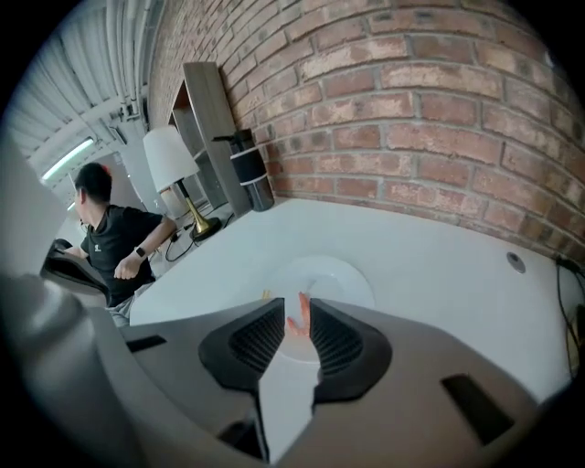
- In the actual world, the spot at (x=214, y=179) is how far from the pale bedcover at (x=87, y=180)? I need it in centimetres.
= can't see any pale bedcover
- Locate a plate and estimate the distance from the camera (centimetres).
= (x=334, y=271), 19.5 centimetres
